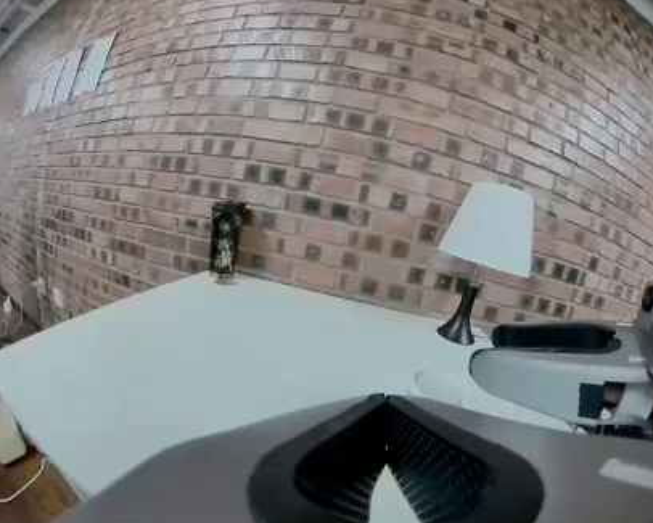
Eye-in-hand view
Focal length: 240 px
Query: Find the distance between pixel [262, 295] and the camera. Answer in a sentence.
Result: It's about 60.4 cm away.
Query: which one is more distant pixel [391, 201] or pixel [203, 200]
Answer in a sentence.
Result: Pixel [203, 200] is further.
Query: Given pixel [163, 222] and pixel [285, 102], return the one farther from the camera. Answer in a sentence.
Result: Pixel [163, 222] lies farther out.
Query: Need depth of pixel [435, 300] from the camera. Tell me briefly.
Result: Around 62.9 cm.
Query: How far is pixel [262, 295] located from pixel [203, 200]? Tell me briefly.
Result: About 37.2 cm.
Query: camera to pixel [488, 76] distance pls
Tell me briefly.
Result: About 51.1 cm.
